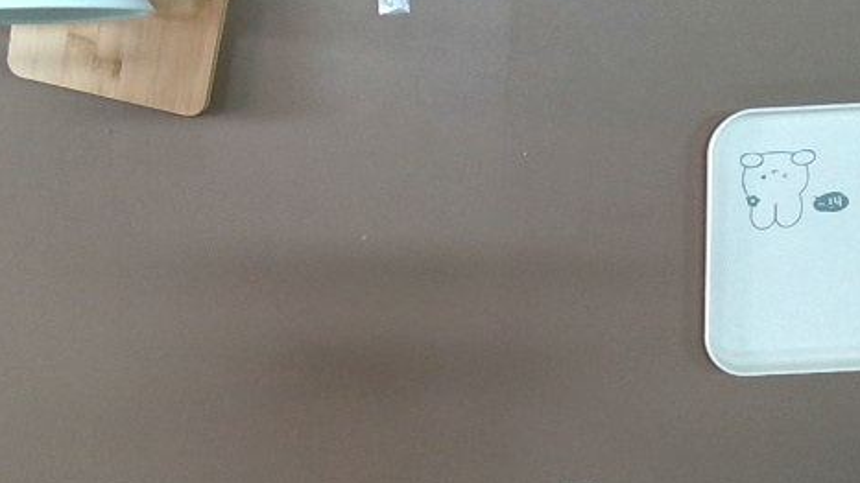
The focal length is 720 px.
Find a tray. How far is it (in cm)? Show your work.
Location: (848, 207)
Edge pixels: (845, 106), (845, 369)
Apparent size = 369 - 106 = 263 px
Real size ≈ 21.8 cm
Distance = focal length * real size / apparent size = 720 * 21.8 / 263 = 59.7 cm
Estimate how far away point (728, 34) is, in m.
0.553
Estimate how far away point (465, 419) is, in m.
0.613
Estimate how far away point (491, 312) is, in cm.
59.7
